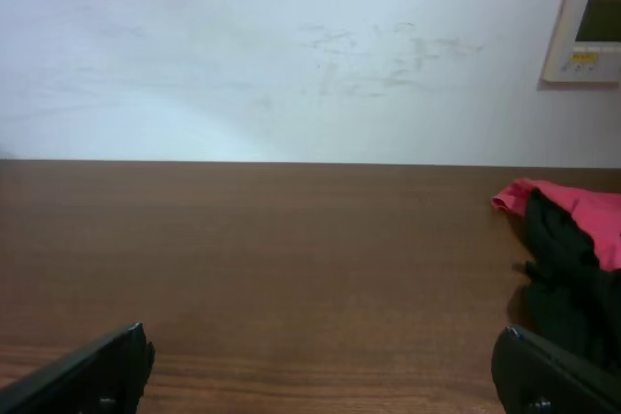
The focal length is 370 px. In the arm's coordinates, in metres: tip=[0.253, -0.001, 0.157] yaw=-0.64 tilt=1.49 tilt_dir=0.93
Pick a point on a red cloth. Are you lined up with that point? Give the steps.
Red cloth: pixel (604, 212)
Where the gripper would land if it went straight down: below the image
Gap right in the image ≈ 0.304 m
Gap up in the image ≈ 0.281 m
Image right, in the arm's axes = (cos(yaw), sin(yaw)) = (cos(-0.64), sin(-0.64)) = (0.802, -0.597)
Image up, in the arm's axes = (-sin(yaw), cos(yaw)) = (0.597, 0.802)
Move = gap right · image right + gap up · image up = 0.304 · (0.802, -0.597) + 0.281 · (0.597, 0.802) = (0.412, 0.044) m
New position = tip + move = (0.253, -0.001) + (0.412, 0.044) = (0.665, 0.043) m
Length of the move = √(0.412² + 0.044²) = 0.414 m
Lined up (within 0.02 m)? 0.414 ≥ 0.02, so no
